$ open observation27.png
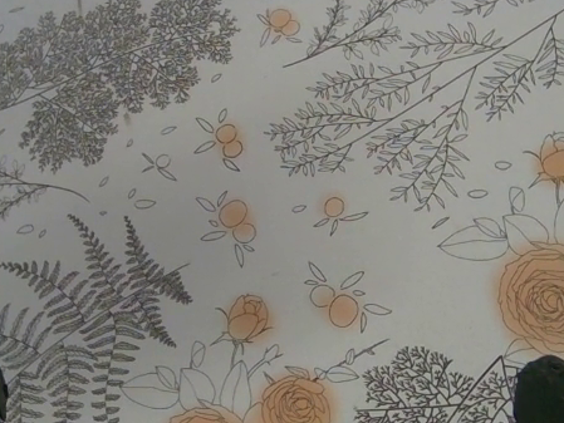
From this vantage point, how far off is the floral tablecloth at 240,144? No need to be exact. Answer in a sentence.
It's 24 cm away.
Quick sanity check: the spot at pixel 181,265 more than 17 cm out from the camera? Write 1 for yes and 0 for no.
1
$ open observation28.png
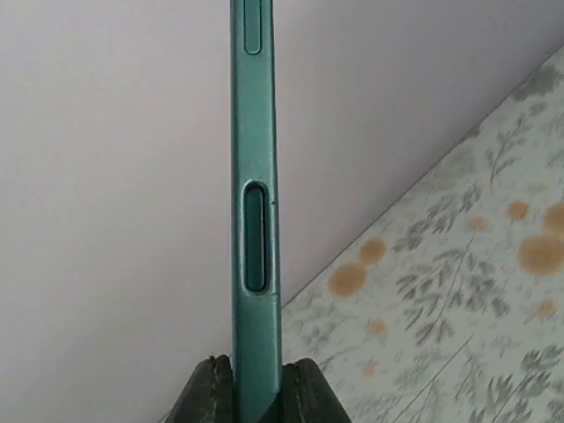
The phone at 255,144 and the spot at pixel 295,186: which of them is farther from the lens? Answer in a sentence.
That's the spot at pixel 295,186.
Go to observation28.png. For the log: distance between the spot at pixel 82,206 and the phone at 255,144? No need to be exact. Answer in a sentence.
It comes to 37 cm.
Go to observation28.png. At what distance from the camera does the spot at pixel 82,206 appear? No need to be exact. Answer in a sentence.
It's 43 cm away.
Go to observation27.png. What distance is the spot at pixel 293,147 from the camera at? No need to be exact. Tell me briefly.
Approximately 24 cm.
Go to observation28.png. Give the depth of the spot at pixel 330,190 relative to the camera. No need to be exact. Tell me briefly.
Roughly 55 cm from the viewpoint.
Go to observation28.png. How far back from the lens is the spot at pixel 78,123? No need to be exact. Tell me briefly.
Approximately 40 cm.
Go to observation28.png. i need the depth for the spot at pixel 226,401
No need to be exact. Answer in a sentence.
It's roughly 8 cm from the lens.
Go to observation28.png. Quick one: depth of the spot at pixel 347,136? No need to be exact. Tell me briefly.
About 53 cm.
